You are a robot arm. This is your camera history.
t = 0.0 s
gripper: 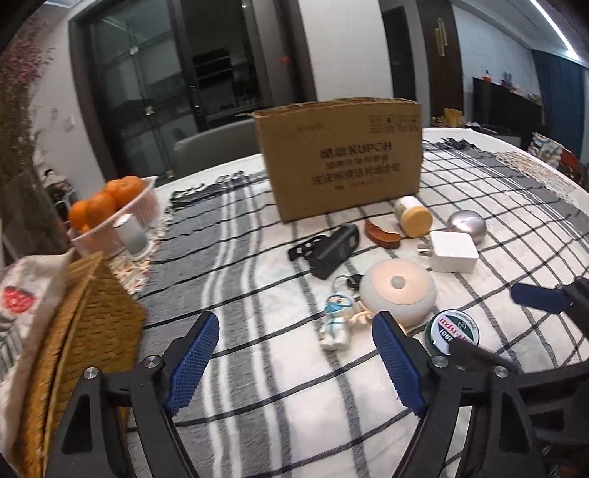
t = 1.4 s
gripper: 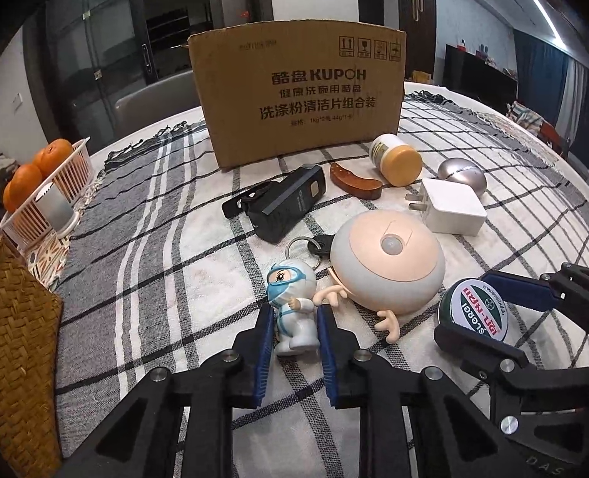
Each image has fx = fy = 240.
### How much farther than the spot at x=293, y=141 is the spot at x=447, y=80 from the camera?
193.3 cm

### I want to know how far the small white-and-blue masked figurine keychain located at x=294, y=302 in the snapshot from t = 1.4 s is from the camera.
10.9 cm

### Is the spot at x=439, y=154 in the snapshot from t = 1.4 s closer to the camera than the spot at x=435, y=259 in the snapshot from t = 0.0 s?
no

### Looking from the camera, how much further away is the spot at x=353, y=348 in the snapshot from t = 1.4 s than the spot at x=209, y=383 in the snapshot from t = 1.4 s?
2.1 cm

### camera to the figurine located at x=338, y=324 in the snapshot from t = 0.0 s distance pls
17.4 cm

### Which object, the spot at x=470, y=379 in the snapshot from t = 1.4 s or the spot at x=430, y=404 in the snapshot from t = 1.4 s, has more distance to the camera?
the spot at x=470, y=379 in the snapshot from t = 1.4 s

